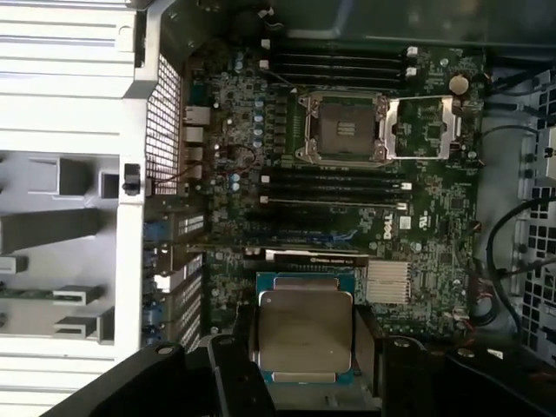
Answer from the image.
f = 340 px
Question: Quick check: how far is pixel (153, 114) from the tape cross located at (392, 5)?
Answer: I can't answer that: there isn't a tape cross in the photo.

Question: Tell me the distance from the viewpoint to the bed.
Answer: The camera can't see the bed from here.

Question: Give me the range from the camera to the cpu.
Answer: Measured from the camera, the cpu is 0.157 metres away.

